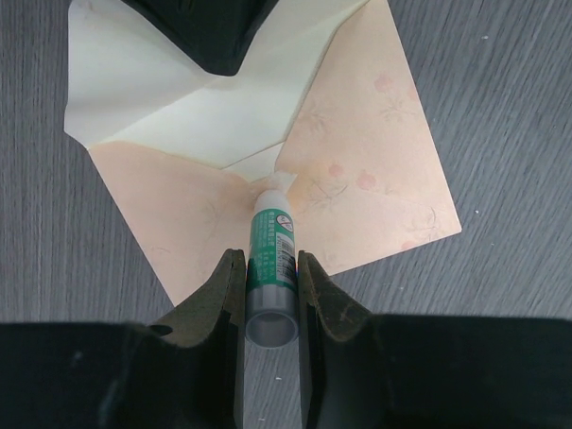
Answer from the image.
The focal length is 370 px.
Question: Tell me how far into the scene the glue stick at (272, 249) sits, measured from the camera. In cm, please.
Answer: 14.4 centimeters.

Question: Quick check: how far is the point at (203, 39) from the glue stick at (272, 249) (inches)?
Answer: 3.1 inches.

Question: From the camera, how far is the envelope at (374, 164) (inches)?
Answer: 6.9 inches.

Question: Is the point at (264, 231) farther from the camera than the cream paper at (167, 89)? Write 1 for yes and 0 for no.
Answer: 0

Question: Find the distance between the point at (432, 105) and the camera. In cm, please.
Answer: 16.4 centimeters.

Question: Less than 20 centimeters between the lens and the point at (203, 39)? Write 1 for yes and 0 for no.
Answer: 1

